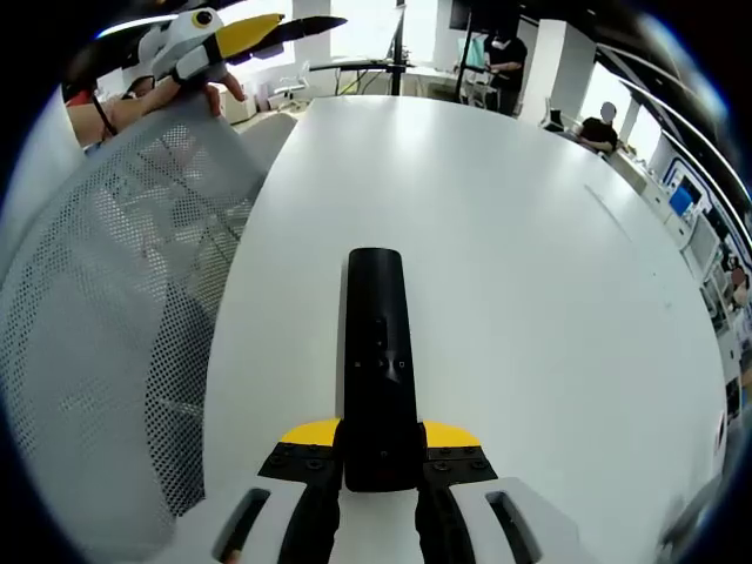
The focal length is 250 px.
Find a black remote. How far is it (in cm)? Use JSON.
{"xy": [382, 431], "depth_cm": 10.3}
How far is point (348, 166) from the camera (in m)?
0.264
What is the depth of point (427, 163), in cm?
27.7
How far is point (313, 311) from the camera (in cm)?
15.9
